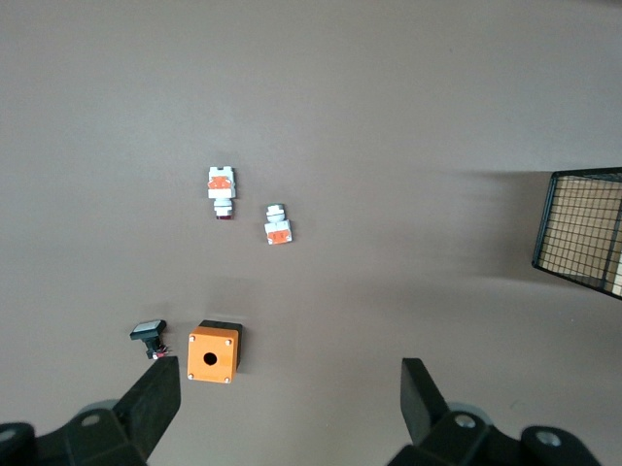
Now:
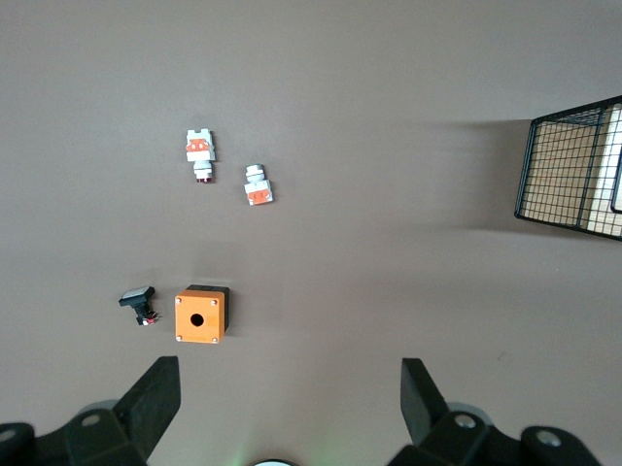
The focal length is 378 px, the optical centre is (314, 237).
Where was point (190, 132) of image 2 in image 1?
[213, 169]
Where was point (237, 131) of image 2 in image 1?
[259, 170]
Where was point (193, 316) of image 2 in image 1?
[207, 355]
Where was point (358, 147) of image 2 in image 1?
[379, 191]
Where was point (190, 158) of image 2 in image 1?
[210, 195]
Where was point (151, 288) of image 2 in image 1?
[163, 322]
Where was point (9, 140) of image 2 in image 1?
[28, 167]
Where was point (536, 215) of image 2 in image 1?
[556, 268]
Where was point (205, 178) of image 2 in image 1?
[225, 215]
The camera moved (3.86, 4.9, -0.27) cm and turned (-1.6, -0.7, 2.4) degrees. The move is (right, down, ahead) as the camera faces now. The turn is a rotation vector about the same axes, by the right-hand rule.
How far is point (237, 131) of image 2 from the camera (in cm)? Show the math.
Same point in image 1: (259, 170)
Lens distortion: small
With the camera's turn undone = (259, 170) rotated by (1.6, 0.7, -2.4) degrees = (260, 161)
Disparity in y = 161 - 131 = 30 px
Pixels from centre = 161 - 237 = -76 px
Depth = (focal length * move down - pixels from centre * move ahead) / disparity = (378 * 4.9 - (-76) * (-0.27)) / 30 = (1852.2 - 20.52) / 30 = 1831.68 / 30 = 61.1 cm
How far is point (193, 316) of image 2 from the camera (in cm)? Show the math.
Same point in image 1: (207, 355)
Lens distortion: small
With the camera's turn undone = (207, 355) rotated by (1.6, 0.7, -2.4) degrees = (218, 347)
Disparity in y = 347 - 316 = 31 px
Pixels from centre = 347 - 237 = 110 px
Depth = (focal length * move down - pixels from centre * move ahead) / disparity = (378 * 4.9 - 110 * (-0.27)) / 31 = (1852.2 - (-29.7)) / 31 = 1881.9 / 31 = 60.7 cm
